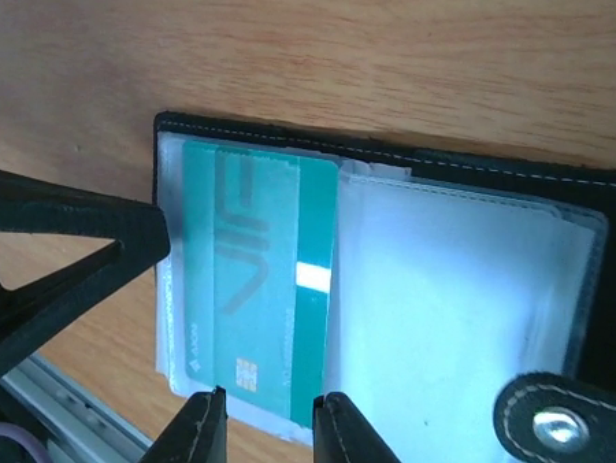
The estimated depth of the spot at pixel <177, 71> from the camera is 180 millimetres.
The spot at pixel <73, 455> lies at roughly 290 millimetres from the camera.
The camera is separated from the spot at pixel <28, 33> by 225 millimetres.
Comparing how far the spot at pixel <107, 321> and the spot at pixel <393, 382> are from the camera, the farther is the spot at pixel <107, 321>.
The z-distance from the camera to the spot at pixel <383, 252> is 139 millimetres.
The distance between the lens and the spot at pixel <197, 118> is 178 millimetres.
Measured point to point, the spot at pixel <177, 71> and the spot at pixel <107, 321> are 122 millimetres apart.
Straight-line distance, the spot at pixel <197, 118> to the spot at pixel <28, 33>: 109 millimetres.
